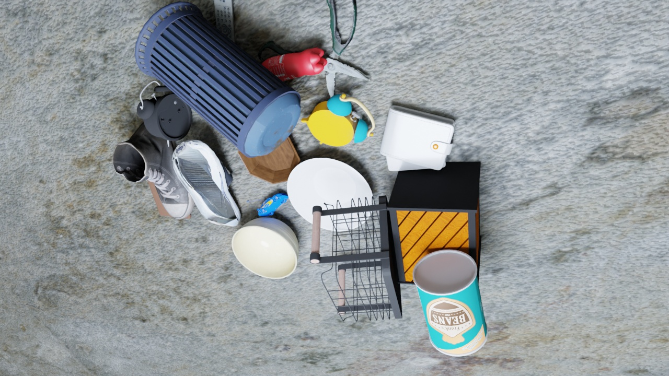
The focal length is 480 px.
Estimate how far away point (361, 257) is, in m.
0.831
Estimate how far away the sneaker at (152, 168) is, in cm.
99.8
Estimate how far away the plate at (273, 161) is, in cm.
94.0
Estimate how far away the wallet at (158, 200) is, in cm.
110.3
